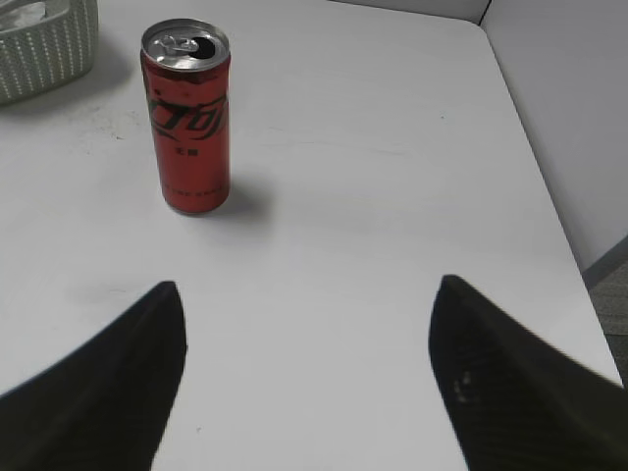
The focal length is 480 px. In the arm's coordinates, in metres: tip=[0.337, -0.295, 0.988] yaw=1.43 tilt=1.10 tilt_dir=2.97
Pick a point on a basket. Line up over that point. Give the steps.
Basket: at (44, 50)
Going straight down, the gripper lands: below the picture
Gap right in the picture ≈ -0.225 m
Gap up in the picture ≈ 0.340 m
Picture right, in the arm's axes = (cos(yaw), sin(yaw)) = (cos(1.43), sin(1.43)) = (0.140, 0.990)
Picture up, in the arm's axes = (-sin(yaw), cos(yaw)) = (-0.990, 0.140)
Move = gap right × picture right + gap up × picture up = -0.225 × (0.140, 0.990) + 0.340 × (-0.990, 0.140) = (-0.368, -0.175) m
Goal = tip + move = (0.337, -0.295) + (-0.368, -0.175) = (-0.031, -0.470) m
Length of the move = √((-0.368)² + (-0.175)²) = 0.407 m
Lined up before moving (within 0.02 m)? 0.407 ≥ 0.02, so no
